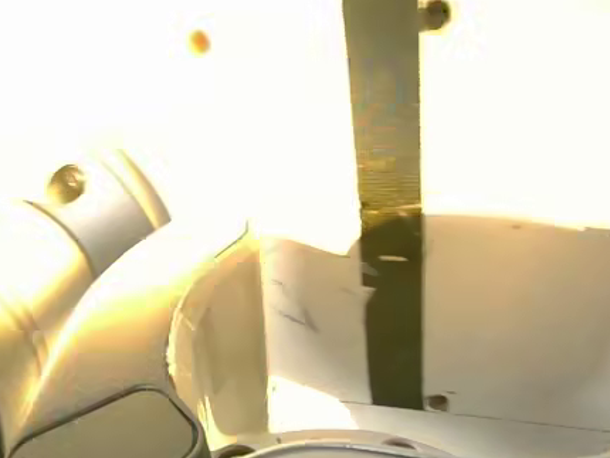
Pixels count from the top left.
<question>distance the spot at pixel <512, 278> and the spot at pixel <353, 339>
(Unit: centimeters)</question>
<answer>5.9 centimetres</answer>
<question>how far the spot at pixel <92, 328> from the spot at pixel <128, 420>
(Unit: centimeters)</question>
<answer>2.0 centimetres</answer>
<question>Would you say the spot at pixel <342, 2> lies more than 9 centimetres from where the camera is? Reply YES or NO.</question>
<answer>YES</answer>
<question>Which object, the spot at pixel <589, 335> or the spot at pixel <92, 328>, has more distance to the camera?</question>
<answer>the spot at pixel <589, 335></answer>
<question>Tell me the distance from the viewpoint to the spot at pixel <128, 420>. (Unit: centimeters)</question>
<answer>6.6 centimetres</answer>
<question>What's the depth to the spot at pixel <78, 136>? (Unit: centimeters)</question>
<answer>18.3 centimetres</answer>
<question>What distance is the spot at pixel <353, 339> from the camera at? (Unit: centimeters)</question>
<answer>20.2 centimetres</answer>
